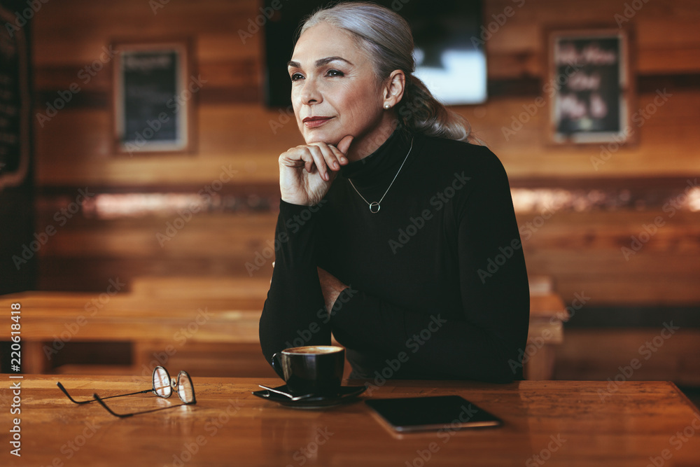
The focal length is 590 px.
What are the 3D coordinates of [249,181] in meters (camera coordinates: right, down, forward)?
(-0.63, -0.32, 3.65)

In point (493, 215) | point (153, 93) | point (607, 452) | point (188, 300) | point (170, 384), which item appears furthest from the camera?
point (153, 93)

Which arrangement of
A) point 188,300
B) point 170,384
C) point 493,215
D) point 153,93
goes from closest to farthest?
point 170,384 → point 493,215 → point 188,300 → point 153,93

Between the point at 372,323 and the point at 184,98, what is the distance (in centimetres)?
284

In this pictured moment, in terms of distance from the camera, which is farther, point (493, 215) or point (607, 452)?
point (493, 215)

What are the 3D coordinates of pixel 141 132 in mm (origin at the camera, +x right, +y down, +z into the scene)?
(-1301, -630, 3656)

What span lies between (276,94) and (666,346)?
2737mm

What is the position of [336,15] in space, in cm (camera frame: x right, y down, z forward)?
(-3, -51, 137)

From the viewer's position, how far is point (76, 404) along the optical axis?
975 mm

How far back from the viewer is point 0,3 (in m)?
3.17

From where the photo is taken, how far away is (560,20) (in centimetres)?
342

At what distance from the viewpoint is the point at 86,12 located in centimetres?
369

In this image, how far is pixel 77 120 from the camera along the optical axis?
12.2 feet

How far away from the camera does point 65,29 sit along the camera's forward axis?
146 inches

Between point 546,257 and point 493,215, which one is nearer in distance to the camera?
point 493,215

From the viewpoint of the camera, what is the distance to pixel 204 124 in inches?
144

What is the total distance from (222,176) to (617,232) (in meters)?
2.41

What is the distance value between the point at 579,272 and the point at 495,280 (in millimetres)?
2521

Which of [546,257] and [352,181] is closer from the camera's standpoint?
[352,181]

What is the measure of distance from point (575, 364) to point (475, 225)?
2597mm

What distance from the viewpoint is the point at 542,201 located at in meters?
3.48

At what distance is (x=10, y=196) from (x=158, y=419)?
3060 mm

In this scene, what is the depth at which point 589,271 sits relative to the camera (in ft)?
11.4
